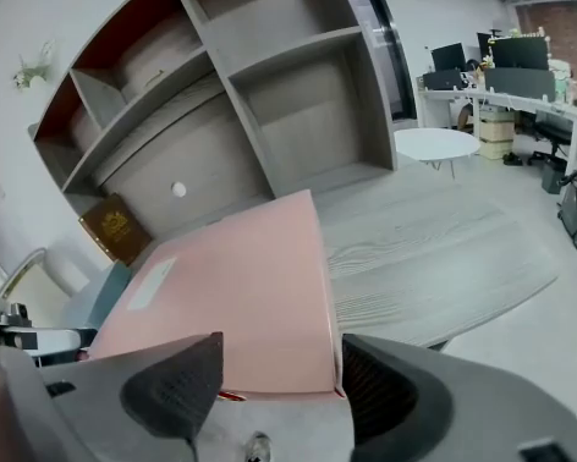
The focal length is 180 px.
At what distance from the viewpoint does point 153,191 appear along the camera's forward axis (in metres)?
0.50

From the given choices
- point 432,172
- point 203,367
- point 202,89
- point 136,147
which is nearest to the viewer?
point 203,367

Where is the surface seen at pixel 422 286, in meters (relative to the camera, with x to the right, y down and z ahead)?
(0.136, 0.054, 0.158)

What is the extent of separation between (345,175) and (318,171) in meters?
0.08

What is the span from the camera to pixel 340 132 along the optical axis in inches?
16.56

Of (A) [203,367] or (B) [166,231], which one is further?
(B) [166,231]

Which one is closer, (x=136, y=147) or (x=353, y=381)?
(x=353, y=381)

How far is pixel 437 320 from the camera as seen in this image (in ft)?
0.42

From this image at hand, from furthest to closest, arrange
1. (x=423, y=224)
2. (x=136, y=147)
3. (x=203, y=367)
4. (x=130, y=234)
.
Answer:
(x=130, y=234) > (x=136, y=147) > (x=423, y=224) > (x=203, y=367)

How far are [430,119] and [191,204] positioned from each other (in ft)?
11.78

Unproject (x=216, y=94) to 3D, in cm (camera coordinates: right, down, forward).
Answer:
(-16.5, -32.6, 36.9)

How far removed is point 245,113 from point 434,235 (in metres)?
0.34

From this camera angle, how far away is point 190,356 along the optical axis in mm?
58

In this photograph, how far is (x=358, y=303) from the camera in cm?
17.1

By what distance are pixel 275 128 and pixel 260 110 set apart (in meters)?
0.06

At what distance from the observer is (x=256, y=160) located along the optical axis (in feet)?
1.53

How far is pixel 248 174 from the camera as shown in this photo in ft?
1.59

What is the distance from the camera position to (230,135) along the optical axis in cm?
42.8

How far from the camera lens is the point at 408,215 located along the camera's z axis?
243 millimetres

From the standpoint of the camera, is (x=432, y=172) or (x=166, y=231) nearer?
(x=432, y=172)

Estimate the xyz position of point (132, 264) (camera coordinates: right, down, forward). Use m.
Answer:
(-0.497, 0.098, 0.470)

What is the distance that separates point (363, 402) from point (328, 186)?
1.283 ft

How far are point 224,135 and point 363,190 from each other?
0.36m
